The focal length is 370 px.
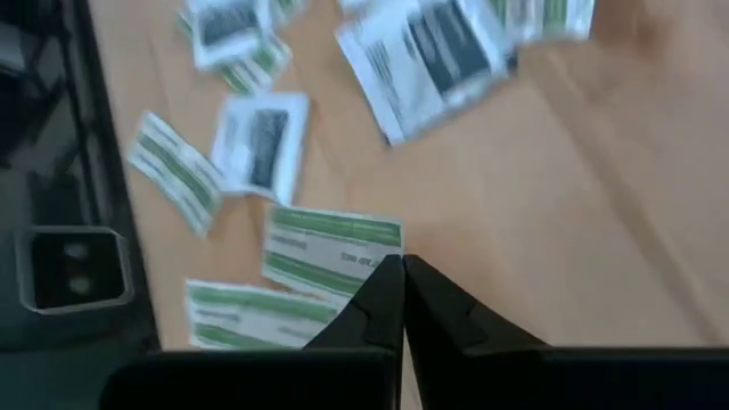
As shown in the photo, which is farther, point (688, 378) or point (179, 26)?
point (179, 26)

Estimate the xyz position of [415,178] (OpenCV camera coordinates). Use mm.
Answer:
(17, -10, 139)

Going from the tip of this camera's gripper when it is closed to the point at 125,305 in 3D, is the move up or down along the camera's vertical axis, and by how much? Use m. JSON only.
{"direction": "down", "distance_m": 0.036}

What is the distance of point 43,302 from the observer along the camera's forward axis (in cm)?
16.5

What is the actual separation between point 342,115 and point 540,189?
3.30 inches

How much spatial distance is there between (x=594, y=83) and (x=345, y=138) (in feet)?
0.298

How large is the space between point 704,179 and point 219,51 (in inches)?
8.05

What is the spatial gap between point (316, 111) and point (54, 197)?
0.520 feet

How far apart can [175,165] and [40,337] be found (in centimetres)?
10.3

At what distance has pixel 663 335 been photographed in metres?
0.102

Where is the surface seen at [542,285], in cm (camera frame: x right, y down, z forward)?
(5.5, 2.6, 11.6)

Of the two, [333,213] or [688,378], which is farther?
[333,213]

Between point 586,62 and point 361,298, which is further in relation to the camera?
point 586,62

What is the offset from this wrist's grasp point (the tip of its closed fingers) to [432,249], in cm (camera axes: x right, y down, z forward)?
(1.2, -0.2, 2.4)

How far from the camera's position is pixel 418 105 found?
0.455 ft

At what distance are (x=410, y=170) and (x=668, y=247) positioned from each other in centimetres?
8.2

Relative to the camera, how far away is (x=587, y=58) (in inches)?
4.59

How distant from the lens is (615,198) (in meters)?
0.110

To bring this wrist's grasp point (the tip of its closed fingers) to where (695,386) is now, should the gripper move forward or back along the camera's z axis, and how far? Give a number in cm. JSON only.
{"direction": "back", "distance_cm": 7.4}

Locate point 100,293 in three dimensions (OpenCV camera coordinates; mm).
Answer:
(-137, 45, 184)

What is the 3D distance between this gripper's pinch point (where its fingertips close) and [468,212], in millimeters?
35

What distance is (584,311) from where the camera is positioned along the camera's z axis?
110mm

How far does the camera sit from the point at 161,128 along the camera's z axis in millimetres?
212

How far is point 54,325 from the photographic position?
170 mm

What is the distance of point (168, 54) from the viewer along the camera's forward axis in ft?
0.710

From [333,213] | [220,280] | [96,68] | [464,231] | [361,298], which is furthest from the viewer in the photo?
[96,68]

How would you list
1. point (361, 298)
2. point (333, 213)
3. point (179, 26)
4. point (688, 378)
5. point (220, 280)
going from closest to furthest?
1. point (688, 378)
2. point (361, 298)
3. point (333, 213)
4. point (220, 280)
5. point (179, 26)
